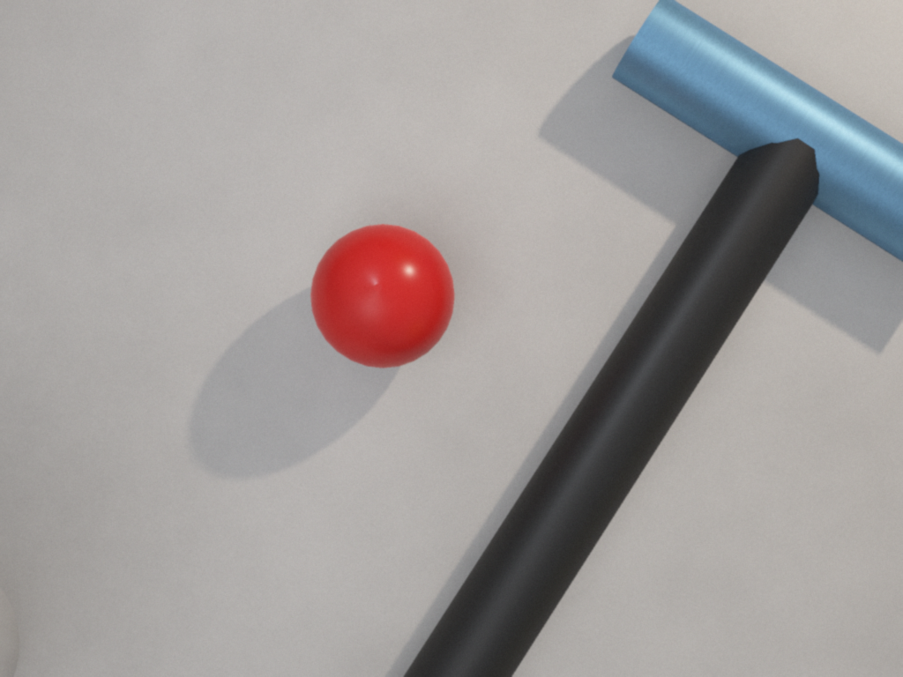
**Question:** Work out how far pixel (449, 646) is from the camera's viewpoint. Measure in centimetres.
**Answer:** Approx. 28.4 centimeters

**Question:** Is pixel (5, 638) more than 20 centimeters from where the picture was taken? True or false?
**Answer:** True

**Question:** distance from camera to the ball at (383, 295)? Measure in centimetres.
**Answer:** Approx. 27.5 centimeters

